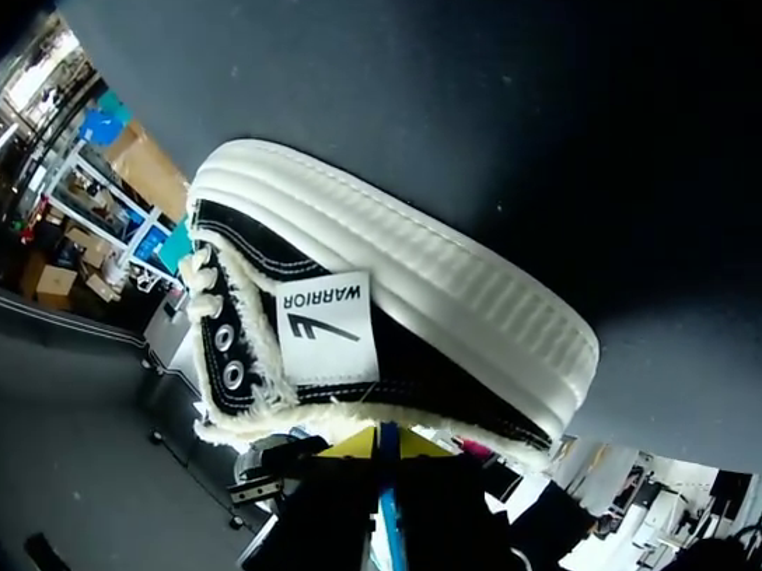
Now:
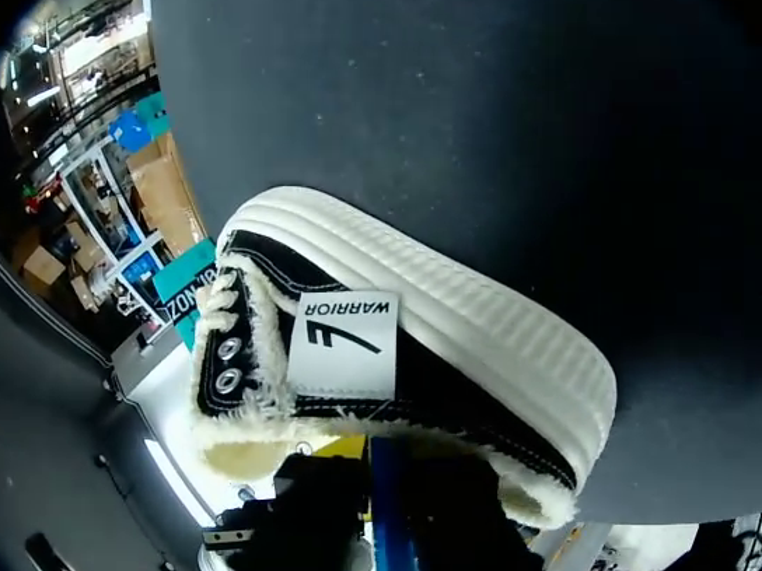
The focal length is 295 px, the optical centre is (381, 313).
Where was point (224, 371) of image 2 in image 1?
[227, 364]
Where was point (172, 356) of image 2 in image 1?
hidden
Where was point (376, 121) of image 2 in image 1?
[303, 75]
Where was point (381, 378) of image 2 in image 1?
[365, 363]
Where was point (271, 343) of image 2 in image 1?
[261, 334]
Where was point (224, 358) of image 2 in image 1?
[223, 350]
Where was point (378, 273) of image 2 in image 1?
[349, 244]
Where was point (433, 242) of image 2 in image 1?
[405, 194]
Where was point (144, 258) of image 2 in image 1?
[152, 232]
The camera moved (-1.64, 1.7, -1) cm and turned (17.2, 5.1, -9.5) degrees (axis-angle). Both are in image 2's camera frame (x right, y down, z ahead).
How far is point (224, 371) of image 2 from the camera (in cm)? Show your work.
In image 1: (227, 364)
Lens distortion: too large to triangulate
Depth by eye ≈ 9.8 cm
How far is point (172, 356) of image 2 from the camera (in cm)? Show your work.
In image 1: hidden, so can't triangulate
Depth by eye ≈ 303.1 cm
